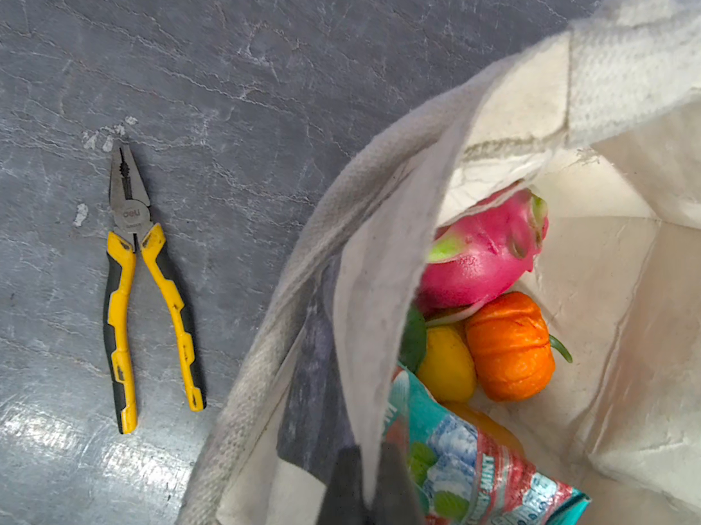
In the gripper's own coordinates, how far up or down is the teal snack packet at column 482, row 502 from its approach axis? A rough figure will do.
Move 11cm down.
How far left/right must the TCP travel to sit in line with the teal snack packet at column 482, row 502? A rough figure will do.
6cm right, approximately.
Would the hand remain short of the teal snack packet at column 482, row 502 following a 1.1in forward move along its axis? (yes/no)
Yes.
